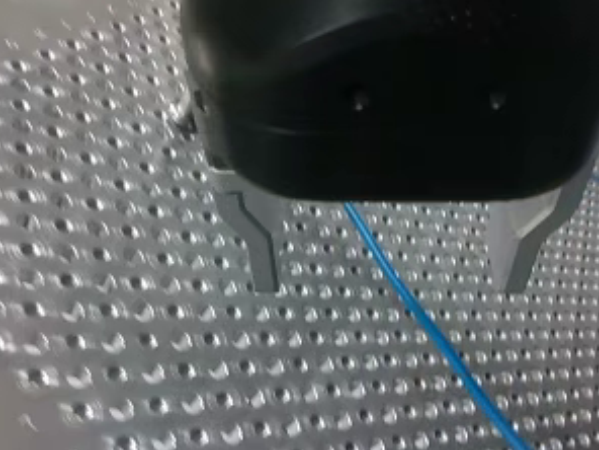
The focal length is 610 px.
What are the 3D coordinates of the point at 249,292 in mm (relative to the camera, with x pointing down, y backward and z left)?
(34, -305, 24)

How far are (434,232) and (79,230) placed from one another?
23.4 cm

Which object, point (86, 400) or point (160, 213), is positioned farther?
point (160, 213)

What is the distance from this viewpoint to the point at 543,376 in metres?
0.376

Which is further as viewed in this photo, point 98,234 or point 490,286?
point 490,286

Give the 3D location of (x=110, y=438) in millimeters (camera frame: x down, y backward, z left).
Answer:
(79, -230, 69)

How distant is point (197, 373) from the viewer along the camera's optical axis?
0.863 ft

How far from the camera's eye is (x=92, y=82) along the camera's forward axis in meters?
0.345

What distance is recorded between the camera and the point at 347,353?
1.018 feet

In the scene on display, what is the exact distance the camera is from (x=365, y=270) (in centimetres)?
35.8

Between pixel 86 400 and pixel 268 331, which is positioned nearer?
pixel 86 400

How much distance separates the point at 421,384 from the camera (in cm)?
32.5

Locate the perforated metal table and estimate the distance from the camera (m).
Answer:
(59, 288), 0.258 m

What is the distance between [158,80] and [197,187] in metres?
0.082

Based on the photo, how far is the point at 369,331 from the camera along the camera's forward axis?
1.078 feet

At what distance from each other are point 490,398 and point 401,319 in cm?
6.8

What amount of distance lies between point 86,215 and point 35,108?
0.067 m

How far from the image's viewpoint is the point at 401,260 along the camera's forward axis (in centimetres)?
38.0
